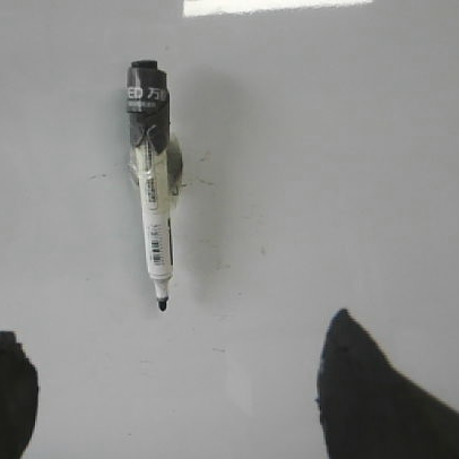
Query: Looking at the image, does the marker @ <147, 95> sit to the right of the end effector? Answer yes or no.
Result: no
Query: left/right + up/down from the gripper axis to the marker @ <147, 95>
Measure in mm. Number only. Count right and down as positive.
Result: (-11, -47)
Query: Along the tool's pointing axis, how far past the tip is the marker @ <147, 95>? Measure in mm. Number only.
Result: 173
